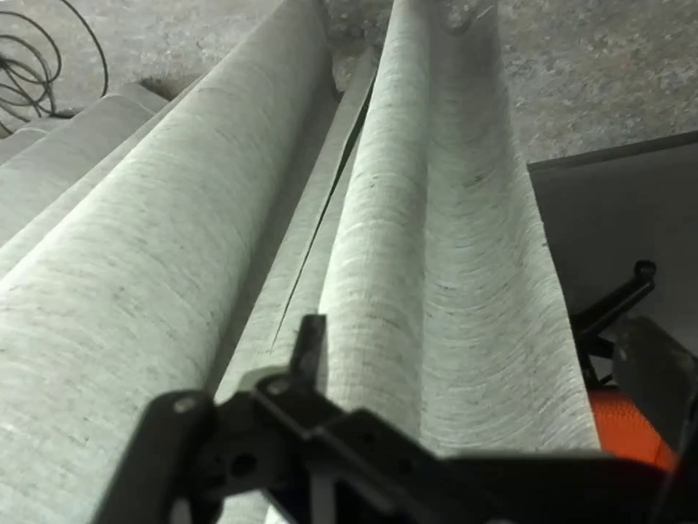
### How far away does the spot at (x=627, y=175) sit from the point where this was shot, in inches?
around 58.7 in

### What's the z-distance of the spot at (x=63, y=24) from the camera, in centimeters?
around 153.1 cm

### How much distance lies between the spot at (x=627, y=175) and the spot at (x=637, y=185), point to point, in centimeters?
around 4.6 cm

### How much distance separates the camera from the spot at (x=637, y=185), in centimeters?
around 150.1 cm

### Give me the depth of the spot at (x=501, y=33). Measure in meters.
around 1.367 m

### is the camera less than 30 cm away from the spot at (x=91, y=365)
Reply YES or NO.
NO

